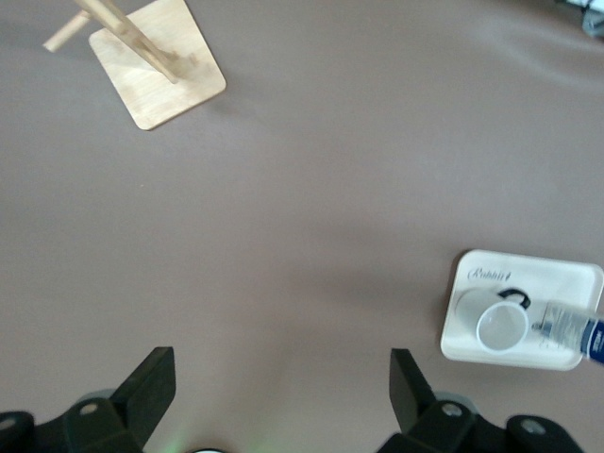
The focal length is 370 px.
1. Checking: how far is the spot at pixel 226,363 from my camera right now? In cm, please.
Approximately 68.7 centimetres.
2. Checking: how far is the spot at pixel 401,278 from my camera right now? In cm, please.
Approximately 69.0 centimetres.
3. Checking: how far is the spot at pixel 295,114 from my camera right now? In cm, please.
Approximately 62.2 centimetres.
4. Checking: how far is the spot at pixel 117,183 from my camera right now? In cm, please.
Approximately 61.5 centimetres.
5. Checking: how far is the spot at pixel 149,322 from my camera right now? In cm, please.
Approximately 66.1 centimetres.
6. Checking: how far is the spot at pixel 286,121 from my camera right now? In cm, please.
Approximately 62.2 centimetres.
